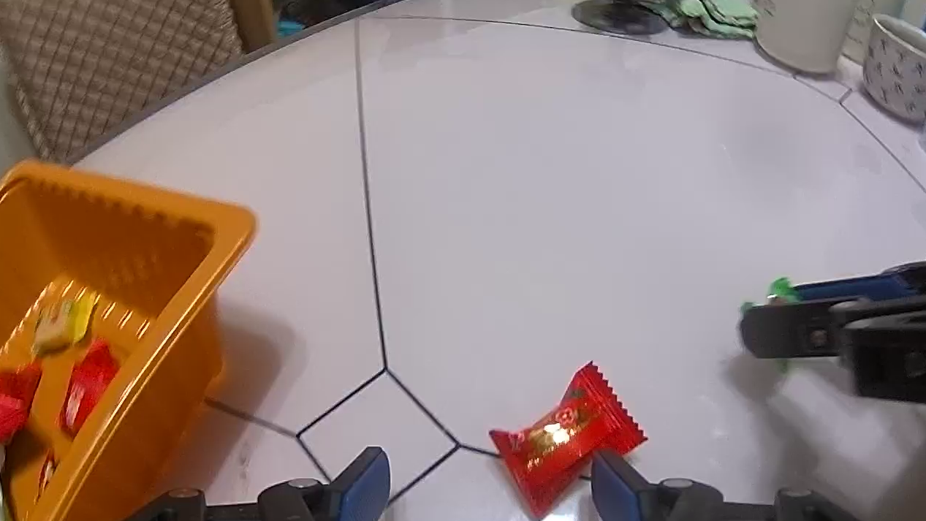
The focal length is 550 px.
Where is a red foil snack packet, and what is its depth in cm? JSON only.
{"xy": [544, 455], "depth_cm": 17.3}
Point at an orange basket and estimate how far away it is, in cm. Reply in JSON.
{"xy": [50, 234], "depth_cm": 23.0}
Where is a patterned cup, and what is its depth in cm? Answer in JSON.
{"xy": [910, 69], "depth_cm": 29.8}
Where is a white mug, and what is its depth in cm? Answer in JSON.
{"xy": [805, 9], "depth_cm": 32.7}
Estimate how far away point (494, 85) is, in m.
0.347
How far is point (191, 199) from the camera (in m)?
0.181
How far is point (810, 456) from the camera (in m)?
0.185
